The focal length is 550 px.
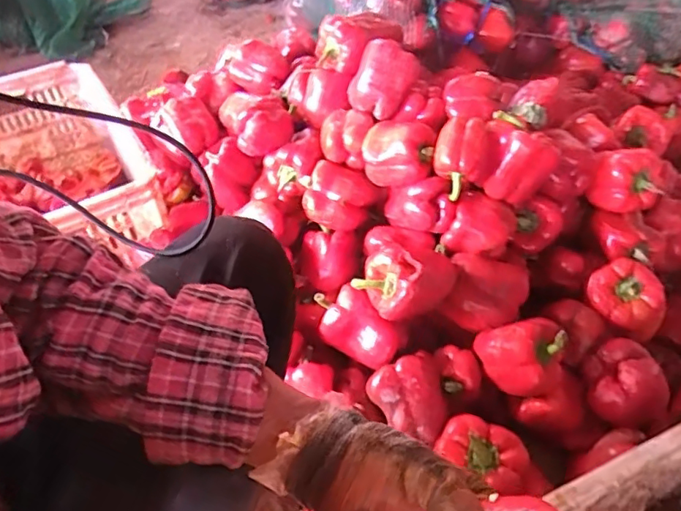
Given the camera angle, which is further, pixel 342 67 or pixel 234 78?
pixel 234 78

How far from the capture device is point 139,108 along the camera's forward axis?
982 millimetres

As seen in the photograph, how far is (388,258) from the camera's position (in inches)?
28.21

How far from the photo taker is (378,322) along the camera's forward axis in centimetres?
73.3

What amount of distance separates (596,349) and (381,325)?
0.28 metres

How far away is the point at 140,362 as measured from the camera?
323mm

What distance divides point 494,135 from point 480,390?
352 mm

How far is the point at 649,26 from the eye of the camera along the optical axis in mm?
1360

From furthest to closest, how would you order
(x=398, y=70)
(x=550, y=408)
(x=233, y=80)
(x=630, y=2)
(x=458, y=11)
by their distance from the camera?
(x=630, y=2), (x=458, y=11), (x=233, y=80), (x=398, y=70), (x=550, y=408)

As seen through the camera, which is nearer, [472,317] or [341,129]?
[472,317]

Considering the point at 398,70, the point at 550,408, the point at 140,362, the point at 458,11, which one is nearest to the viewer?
the point at 140,362

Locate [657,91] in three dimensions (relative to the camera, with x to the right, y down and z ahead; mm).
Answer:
(739, -383, 1284)

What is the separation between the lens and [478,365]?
729mm

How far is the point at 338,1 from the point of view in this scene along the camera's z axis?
4.145 feet

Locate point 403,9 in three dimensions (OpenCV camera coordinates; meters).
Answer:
(0.127, -0.497, 1.103)

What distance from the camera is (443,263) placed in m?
0.76

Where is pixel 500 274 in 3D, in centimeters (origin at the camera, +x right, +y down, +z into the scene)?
(21.0, 2.4, 72.0)

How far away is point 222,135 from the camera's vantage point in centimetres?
88.0

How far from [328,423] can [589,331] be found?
21.16 inches

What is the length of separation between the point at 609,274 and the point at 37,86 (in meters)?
1.14

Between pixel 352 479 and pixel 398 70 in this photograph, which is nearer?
pixel 352 479

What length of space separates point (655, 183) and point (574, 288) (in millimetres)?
205

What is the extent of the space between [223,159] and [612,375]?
0.65 metres
